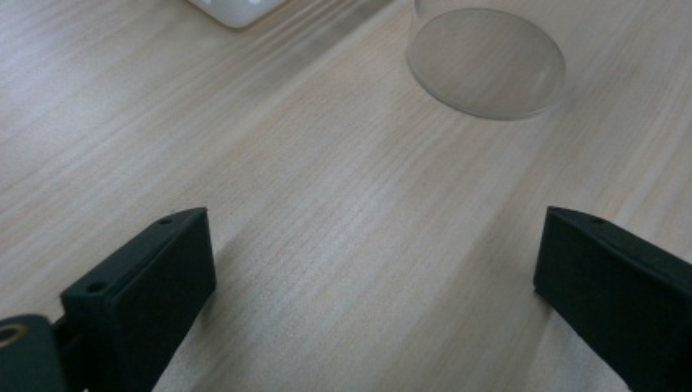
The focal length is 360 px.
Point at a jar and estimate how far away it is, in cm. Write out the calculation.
Pixel: (487, 62)
Edges: (407, 46), (564, 78)
Size in the image = √((564 - 407)² + (78 - 46)²) = 160 px
True size ≈ 6.2 cm
Depth = focal length · true size / size in the image = 360 · 6.2 / 160 = 13.9 cm
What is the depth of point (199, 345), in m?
0.09
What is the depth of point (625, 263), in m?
0.06
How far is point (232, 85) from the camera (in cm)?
13.2
